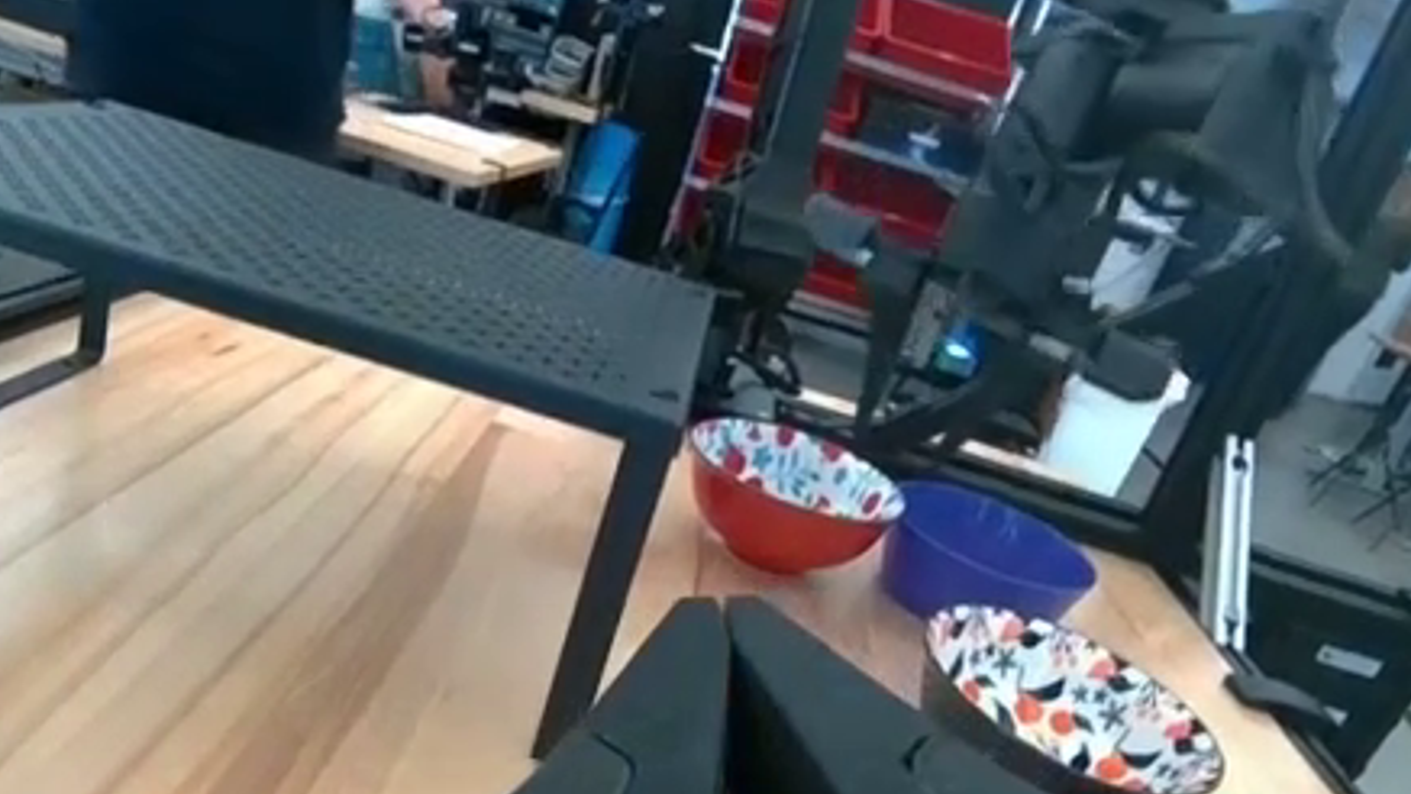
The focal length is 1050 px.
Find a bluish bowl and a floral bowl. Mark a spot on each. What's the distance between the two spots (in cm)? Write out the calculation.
Bluish bowl: at (970, 572), depth: about 54.2 cm
Floral bowl: at (805, 524), depth: about 53.4 cm
Offset in the image plane: about 9.1 cm
Depth offset = 54.2 - 53.4 = 0.8 cm
Distance = sqrt(offset in the image plane^2 + depth offset^2) = sqrt(9.1^2 + 0.8^2) = 9.1 cm
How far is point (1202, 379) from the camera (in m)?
0.725
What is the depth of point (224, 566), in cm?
42.2
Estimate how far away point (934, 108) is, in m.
3.843
